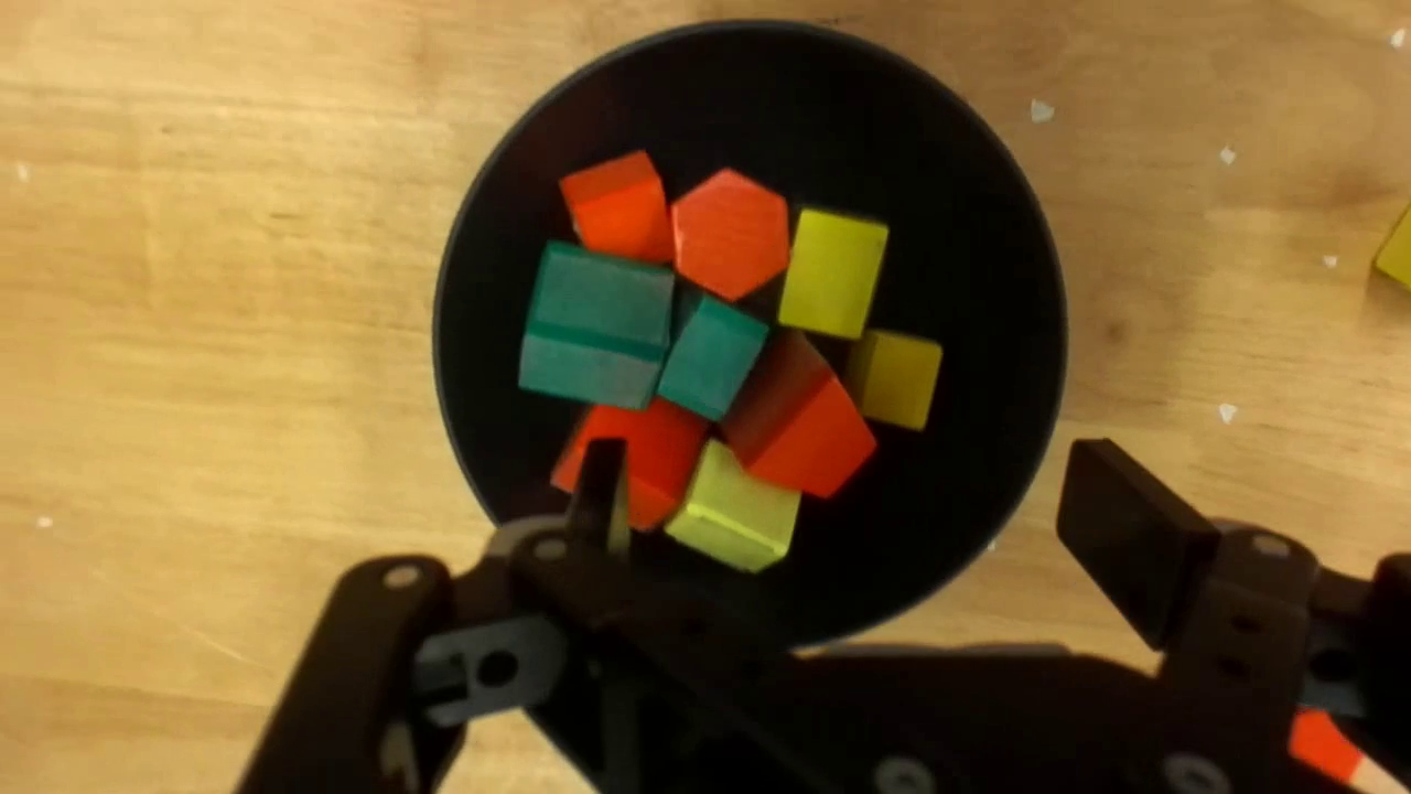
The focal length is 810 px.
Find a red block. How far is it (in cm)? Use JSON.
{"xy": [796, 428], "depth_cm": 24.0}
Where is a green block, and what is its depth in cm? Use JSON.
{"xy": [600, 304], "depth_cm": 23.4}
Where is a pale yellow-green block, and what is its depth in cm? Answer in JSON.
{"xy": [840, 244], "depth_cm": 24.4}
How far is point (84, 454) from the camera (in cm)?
30.3
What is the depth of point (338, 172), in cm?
27.7
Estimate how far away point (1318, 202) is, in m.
0.266
